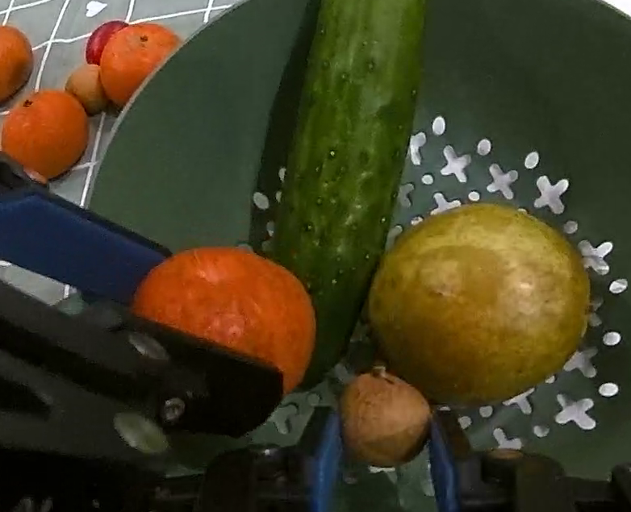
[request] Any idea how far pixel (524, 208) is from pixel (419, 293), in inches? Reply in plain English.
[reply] Pixel (419, 293) lies at a distance from pixel (524, 208) of about 3.8in.
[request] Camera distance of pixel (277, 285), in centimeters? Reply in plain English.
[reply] Pixel (277, 285) sits 14.4cm from the camera.
